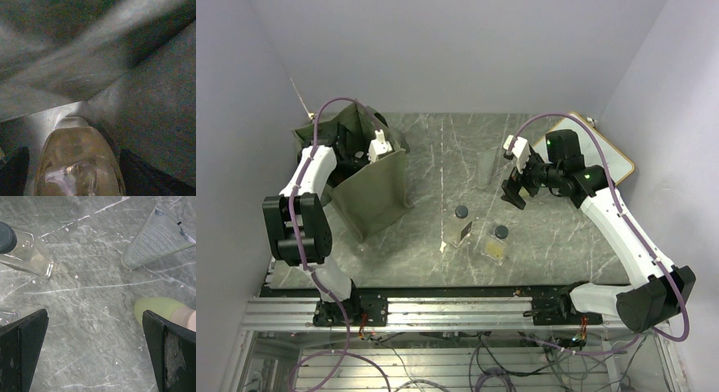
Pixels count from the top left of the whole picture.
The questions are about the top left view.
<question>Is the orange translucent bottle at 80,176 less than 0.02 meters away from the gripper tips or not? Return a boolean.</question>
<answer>false</answer>
